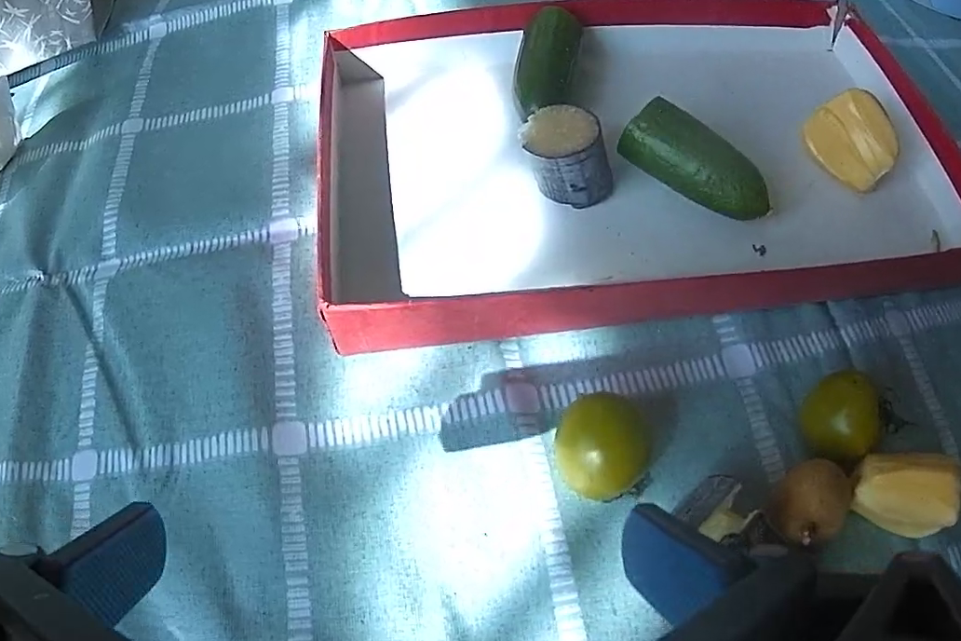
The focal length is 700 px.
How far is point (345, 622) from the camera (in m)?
0.220
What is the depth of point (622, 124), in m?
0.322
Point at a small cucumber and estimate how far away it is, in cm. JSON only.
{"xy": [667, 142], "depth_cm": 28.2}
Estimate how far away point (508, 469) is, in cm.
24.3
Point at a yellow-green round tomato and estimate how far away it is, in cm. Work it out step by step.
Position in the image: (604, 431)
Edge pixels: (602, 392), (602, 499)
Span in the image = 499 - 392 = 107 px
True span ≈ 3.6 cm
Distance from the camera = focal length · true span / span in the image = 700 · 3.6 / 107 = 23.6 cm
